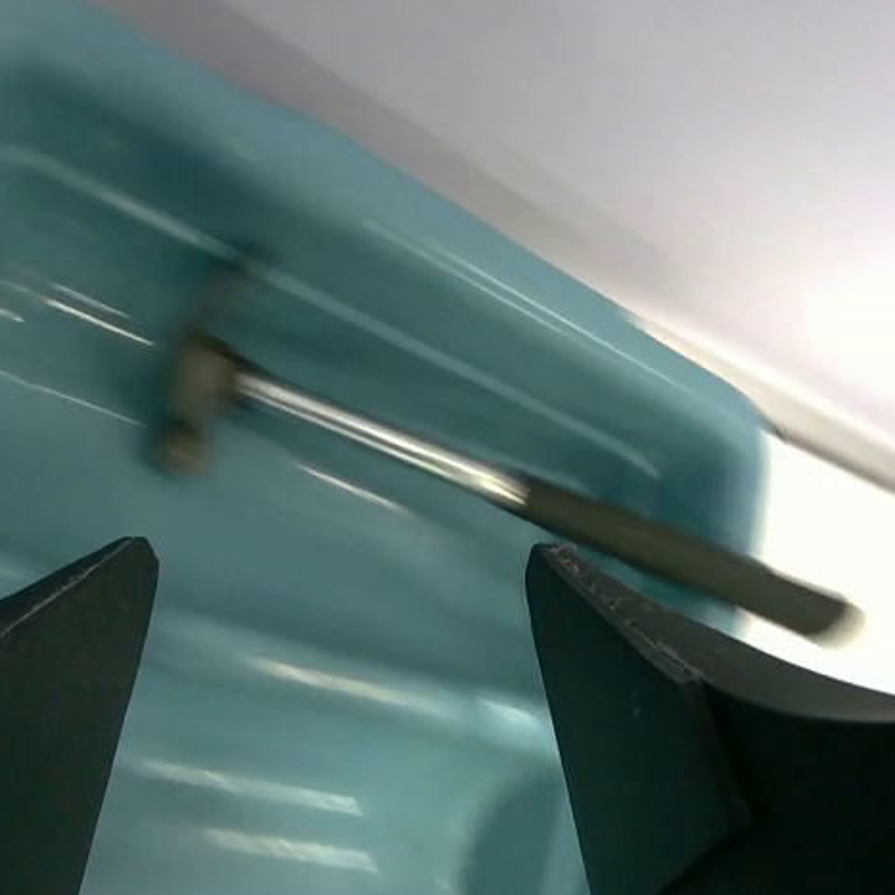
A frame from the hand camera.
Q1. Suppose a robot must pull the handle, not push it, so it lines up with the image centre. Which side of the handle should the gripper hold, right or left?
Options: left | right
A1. left

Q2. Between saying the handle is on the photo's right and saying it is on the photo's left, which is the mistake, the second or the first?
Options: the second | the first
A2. the second

